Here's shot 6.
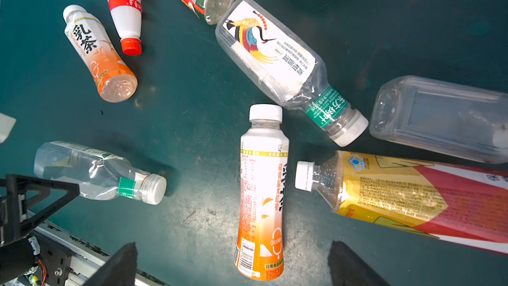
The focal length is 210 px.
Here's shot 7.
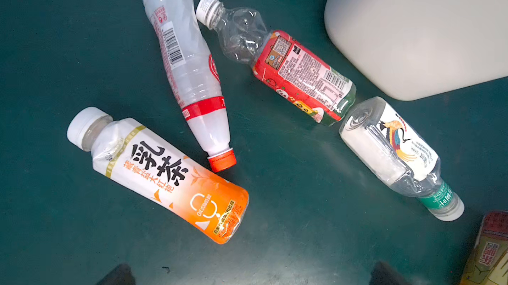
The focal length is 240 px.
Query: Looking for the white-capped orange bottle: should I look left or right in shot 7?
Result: left
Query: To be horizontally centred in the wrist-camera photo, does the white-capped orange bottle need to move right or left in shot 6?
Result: right
